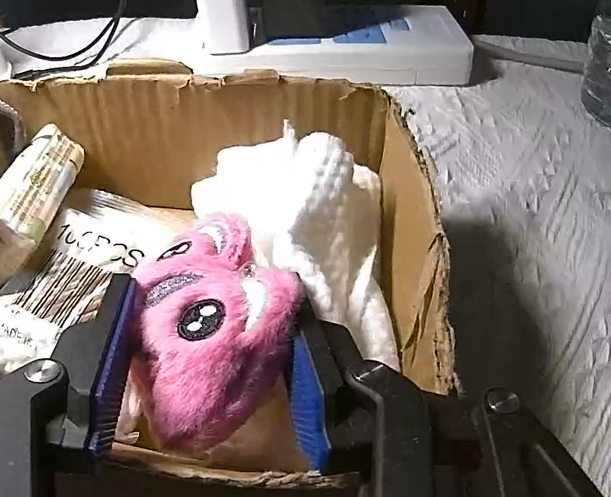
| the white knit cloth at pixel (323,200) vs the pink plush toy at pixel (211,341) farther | the white knit cloth |
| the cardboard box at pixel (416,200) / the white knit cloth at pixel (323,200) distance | 3 centimetres |
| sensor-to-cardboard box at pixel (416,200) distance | 13 centimetres |
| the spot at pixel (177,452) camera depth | 10 centimetres |
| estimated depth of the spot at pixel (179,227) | 18 centimetres |
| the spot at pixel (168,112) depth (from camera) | 17 centimetres |
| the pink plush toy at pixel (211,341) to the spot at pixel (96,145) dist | 12 centimetres |
